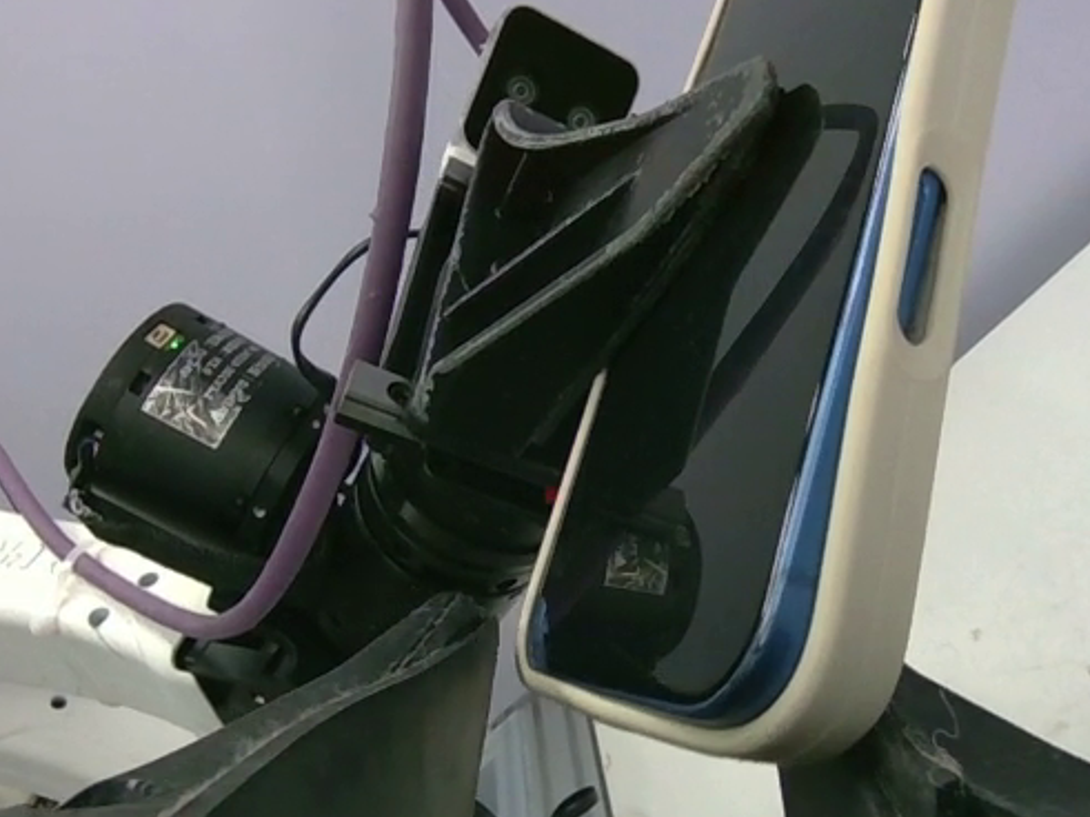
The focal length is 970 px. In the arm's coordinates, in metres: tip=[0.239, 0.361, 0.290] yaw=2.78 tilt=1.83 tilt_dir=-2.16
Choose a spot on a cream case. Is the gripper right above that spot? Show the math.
Cream case: pixel (897, 469)
Going straight down, the gripper lands at: (626, 611)
Offset right in the picture ~ 0.051 m
Offset up in the picture ~ -0.035 m, after correcting for the viewing angle (in raw pixels, the point is above the landing spot)
Picture right, in the arm's axes = (cos(yaw), sin(yaw)) = (cos(2.78), sin(2.78)) = (-0.935, 0.354)
Picture up, in the arm's axes = (-sin(yaw), cos(yaw)) = (-0.354, -0.935)
Move = offset right * picture right + offset up * picture up = 0.051 * (-0.935, 0.354) + (-0.035) * (-0.354, -0.935) = (-0.035, 0.051) m
New position = tip + move = (0.239, 0.361) + (-0.035, 0.051) = (0.204, 0.412) m
Distance to move = sqrt((-0.035)**2 + 0.051**2) = 0.062 m
Lined up (within 0.02 m)? 0.062 >= 0.02, so no
